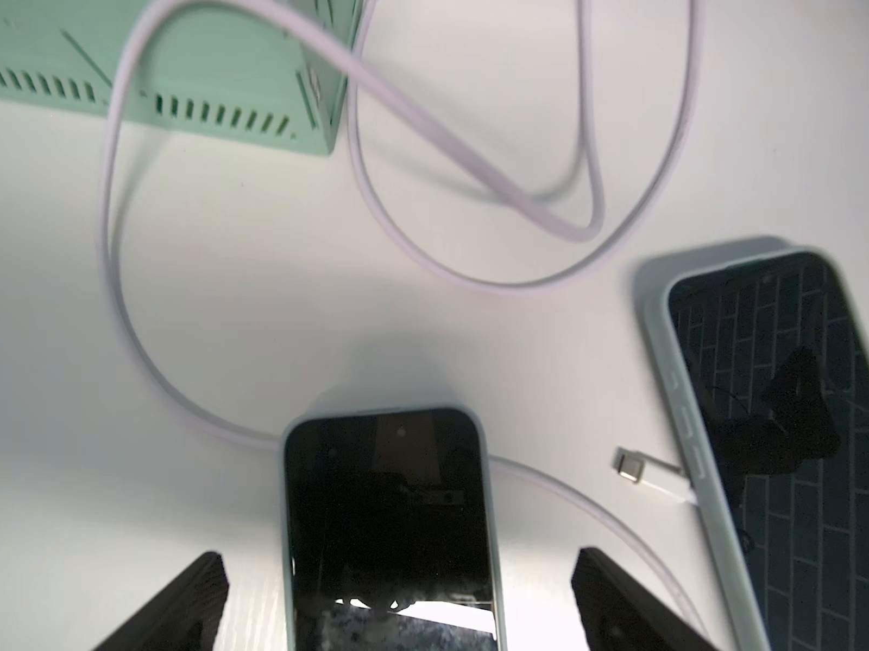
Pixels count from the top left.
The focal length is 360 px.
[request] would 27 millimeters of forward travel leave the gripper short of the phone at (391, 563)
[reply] no
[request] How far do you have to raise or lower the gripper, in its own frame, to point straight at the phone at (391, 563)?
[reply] down: 27 millimeters
